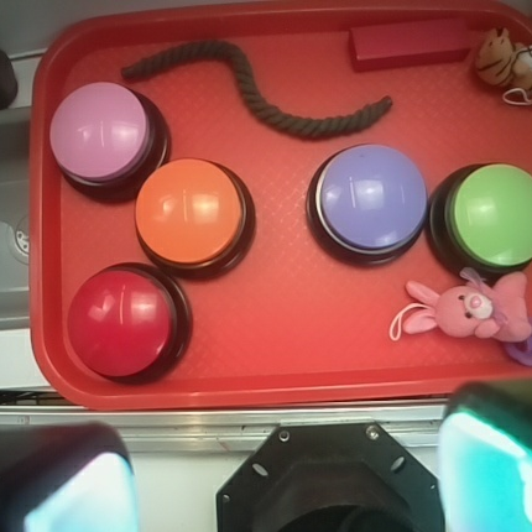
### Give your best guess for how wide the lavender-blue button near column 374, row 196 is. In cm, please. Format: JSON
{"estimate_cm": 7.5}

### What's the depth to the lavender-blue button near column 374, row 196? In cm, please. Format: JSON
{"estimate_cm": 27.2}

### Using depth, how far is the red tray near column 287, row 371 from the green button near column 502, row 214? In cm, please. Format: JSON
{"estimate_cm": 18.2}

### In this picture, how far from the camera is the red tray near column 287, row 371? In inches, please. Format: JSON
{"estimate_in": 11.5}

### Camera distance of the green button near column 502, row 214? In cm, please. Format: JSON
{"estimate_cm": 26.8}

